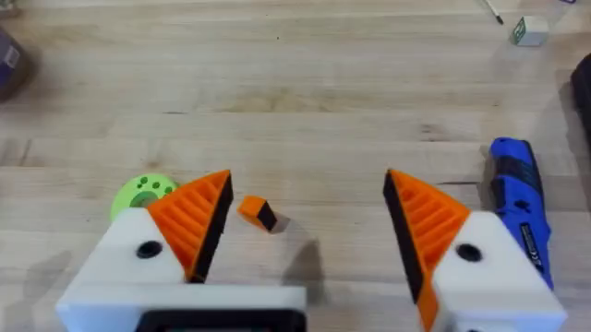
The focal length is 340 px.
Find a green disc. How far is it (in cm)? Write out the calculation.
Location: (146, 188)
Opposite edges: (112, 205), (167, 178)
Span in pixels = sqrt((167 - 112)**2 + (205 - 178)**2) = 61 px
Actual span ~ 7.7 cm
Depth = focal length * actual span / span in pixels = 340 * 7.7 / 61 = 42.9 cm
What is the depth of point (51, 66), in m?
0.56
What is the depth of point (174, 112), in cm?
50.6
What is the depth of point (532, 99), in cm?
46.4
